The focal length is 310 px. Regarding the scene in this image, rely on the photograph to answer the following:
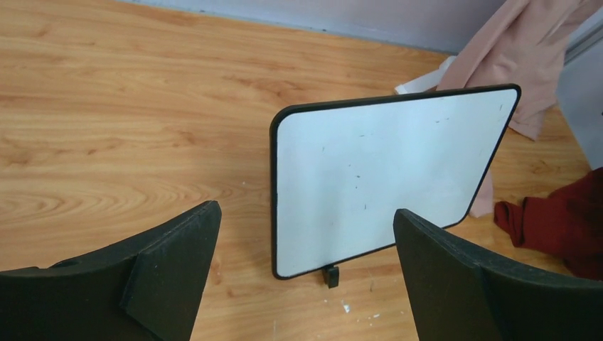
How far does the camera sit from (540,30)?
31.8 cm

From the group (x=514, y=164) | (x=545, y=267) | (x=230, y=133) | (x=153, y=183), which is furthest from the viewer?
(x=514, y=164)

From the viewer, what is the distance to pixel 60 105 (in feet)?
1.251

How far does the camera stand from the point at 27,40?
0.404 metres

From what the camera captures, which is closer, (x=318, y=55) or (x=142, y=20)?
(x=142, y=20)

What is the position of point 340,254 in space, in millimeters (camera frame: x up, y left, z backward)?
(-98, -41, -371)

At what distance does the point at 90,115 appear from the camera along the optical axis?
1.271ft

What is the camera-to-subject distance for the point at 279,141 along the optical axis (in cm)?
25.2

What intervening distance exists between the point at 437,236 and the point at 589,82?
2.869 ft

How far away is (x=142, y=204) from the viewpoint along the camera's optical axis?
36.2 centimetres

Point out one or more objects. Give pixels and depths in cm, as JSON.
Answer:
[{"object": "red cloth", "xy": [555, 220], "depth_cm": 50.8}]

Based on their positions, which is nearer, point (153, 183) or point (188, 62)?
point (153, 183)

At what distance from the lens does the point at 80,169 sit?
0.358 meters

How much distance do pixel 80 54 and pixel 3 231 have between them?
0.248 m

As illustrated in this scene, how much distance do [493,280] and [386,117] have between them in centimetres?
23.1

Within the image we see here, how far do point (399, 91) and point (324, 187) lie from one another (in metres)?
0.322

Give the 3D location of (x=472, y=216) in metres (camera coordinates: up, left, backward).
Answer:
(-0.069, -0.268, -0.494)

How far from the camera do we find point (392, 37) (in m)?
0.636
